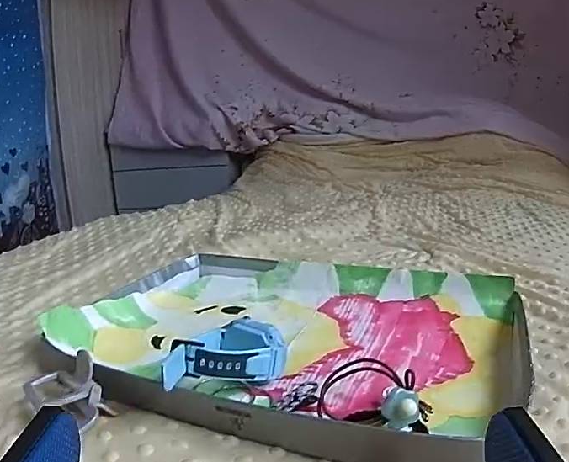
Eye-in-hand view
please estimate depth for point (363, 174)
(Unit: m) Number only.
1.23
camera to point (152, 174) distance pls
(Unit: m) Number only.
1.60
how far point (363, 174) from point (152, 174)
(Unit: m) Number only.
0.71
